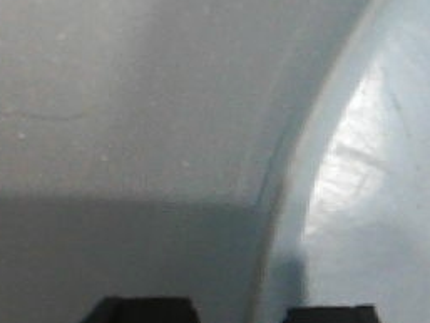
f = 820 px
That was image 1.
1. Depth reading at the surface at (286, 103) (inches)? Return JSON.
{"answer_in": 4.8}
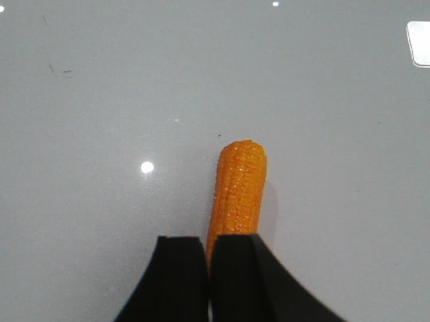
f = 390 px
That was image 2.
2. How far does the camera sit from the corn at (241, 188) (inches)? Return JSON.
{"answer_in": 12.8}
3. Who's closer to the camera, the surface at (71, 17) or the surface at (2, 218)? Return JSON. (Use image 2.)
{"answer": "surface at (2, 218)"}
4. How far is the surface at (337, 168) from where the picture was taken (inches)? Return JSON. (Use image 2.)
{"answer_in": 15.0}
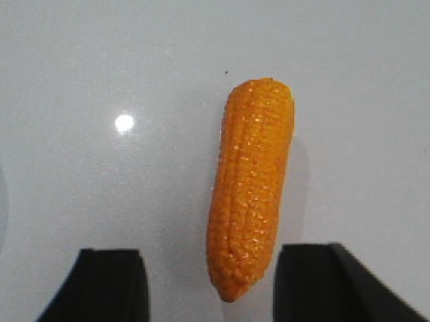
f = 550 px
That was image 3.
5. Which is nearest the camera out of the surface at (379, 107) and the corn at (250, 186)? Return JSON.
{"answer": "corn at (250, 186)"}
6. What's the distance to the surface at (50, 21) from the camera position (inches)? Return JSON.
{"answer_in": 16.6}
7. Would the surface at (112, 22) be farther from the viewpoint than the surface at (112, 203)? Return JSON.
{"answer": true}
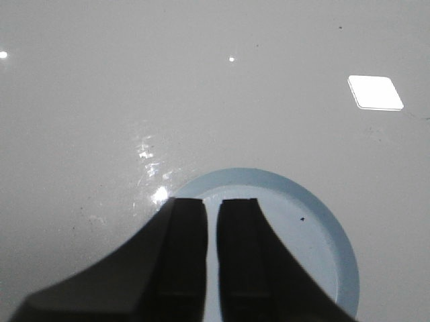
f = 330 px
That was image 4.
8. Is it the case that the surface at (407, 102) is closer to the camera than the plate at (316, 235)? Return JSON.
{"answer": false}
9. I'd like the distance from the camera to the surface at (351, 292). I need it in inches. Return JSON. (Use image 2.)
{"answer_in": 12.7}
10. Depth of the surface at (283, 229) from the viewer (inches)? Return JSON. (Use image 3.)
{"answer_in": 13.4}
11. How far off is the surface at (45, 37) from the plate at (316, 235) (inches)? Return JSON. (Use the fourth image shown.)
{"answer_in": 17.8}
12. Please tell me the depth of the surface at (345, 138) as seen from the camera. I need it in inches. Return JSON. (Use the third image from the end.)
{"answer_in": 15.7}
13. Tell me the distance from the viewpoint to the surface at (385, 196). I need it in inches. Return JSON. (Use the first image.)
{"answer_in": 5.1}
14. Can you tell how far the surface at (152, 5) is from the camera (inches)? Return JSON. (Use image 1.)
{"answer_in": 4.5}
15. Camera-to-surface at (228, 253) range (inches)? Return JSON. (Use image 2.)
{"answer_in": 4.1}
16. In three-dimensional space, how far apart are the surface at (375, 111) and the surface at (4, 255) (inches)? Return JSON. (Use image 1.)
{"answer_in": 2.3}
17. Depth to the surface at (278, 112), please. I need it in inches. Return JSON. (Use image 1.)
{"answer_in": 4.9}
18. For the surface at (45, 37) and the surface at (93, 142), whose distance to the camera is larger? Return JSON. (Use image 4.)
{"answer": "surface at (45, 37)"}
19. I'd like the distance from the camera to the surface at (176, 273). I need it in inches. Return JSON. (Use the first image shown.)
{"answer_in": 4.9}
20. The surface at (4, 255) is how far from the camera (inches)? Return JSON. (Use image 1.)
{"answer_in": 4.5}
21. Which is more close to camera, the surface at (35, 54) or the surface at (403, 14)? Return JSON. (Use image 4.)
{"answer": "surface at (35, 54)"}
